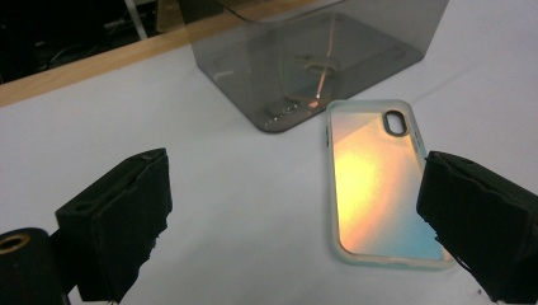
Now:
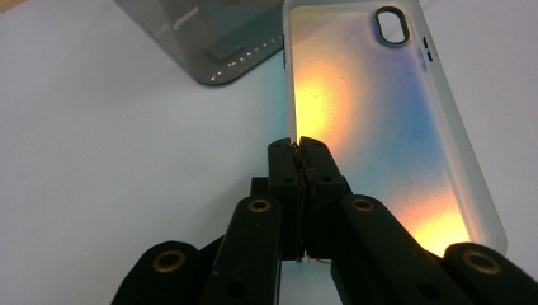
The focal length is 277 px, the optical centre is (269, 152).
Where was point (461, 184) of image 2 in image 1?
hidden
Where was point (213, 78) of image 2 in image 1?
[269, 125]
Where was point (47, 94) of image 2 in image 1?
[147, 127]
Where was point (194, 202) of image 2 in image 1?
[253, 212]
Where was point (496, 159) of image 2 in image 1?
hidden
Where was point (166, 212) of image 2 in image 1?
[232, 217]
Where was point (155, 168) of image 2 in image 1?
[225, 186]
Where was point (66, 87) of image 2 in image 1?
[161, 123]
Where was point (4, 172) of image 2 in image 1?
hidden
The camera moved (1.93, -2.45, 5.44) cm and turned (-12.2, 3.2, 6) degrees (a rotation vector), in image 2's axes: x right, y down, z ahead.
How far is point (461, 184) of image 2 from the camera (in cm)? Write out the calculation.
Same point in image 1: hidden, so can't triangulate
Depth ≈ 9.5 cm
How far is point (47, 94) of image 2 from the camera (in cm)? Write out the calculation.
Same point in image 1: (147, 127)
Lens distortion: small
With the camera's turn undone = (147, 127) rotated by (12.2, -3.2, -6) degrees = (117, 79)
Parallax in x = 117 - 47 = 70 px
Pixels from centre = 117 - 269 = -152 px
Depth = (focal length * move right - pixels from centre * move ahead) / parallax = (277 * 1.93 - (-152) * 5.44) / 70 = (534.61 - (-826.88)) / 70 = 1361.49 / 70 = 19.4 cm
